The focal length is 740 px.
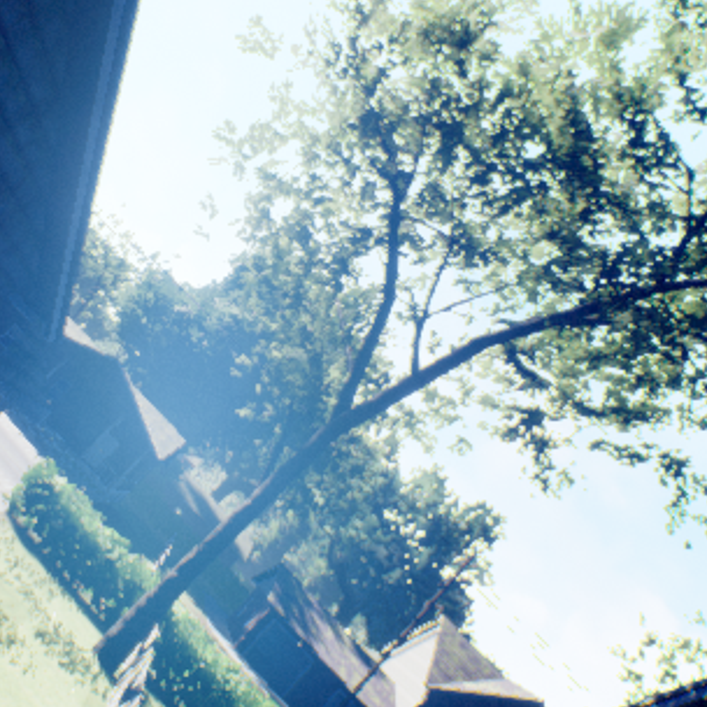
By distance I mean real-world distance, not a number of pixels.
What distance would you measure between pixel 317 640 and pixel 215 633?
7348mm

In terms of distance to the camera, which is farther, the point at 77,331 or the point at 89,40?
the point at 77,331

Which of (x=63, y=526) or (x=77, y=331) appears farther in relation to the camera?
(x=77, y=331)

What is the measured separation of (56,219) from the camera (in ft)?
26.4

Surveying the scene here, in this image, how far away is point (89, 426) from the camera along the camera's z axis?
47.7m

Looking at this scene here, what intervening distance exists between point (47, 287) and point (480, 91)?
39.0 feet

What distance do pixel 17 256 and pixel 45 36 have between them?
139 inches

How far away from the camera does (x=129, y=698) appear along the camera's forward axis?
46.7 feet

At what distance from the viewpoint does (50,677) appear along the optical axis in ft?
47.0

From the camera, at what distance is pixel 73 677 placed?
15.6 m

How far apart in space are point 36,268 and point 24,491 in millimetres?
15205

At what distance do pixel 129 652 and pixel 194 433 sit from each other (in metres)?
54.3

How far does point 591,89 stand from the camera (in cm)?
1462

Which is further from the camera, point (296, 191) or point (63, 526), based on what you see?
point (63, 526)

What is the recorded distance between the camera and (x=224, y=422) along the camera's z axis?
69.0m

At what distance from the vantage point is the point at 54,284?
8.87m

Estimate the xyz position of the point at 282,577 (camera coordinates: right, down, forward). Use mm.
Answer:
(-5226, 14841, 51778)

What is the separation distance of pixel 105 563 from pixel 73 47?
62.3ft

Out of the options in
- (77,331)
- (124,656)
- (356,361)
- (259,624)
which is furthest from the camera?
(77,331)

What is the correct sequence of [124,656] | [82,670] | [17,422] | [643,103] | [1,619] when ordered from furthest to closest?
[17,422] → [124,656] → [82,670] → [643,103] → [1,619]

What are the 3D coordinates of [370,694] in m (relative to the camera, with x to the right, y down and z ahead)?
(0.46, 20.61, 49.18)

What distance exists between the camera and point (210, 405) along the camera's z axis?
68.8 meters

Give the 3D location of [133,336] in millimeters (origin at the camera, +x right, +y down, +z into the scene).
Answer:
(-22227, -1811, 72038)
